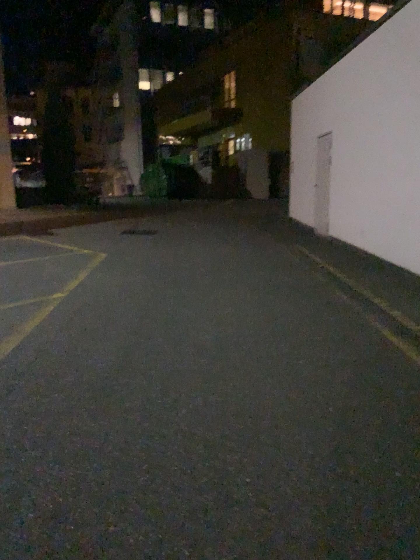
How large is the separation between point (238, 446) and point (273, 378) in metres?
0.90

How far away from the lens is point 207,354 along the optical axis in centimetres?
373

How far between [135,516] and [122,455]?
1.48 feet

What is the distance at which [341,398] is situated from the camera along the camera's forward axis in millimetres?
3031

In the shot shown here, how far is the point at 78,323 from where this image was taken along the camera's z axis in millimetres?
4418

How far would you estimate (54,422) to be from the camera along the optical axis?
271cm

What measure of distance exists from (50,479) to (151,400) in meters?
0.87

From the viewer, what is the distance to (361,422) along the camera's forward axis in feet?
9.00

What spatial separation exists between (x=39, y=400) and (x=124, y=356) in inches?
33.0

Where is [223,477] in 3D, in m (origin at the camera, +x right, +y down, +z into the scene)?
(0.07, 0.97, 2.23)

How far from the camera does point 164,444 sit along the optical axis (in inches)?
98.2

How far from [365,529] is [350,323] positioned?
2.72 m

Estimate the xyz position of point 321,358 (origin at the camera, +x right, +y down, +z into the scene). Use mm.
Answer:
(879, 664, 3656)

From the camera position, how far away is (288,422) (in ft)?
8.97

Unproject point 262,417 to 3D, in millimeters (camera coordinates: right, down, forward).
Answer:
(317, 856, 2779)

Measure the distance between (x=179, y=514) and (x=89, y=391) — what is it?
4.26 ft

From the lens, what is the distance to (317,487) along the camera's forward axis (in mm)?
2160

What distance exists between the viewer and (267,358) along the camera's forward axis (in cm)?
365
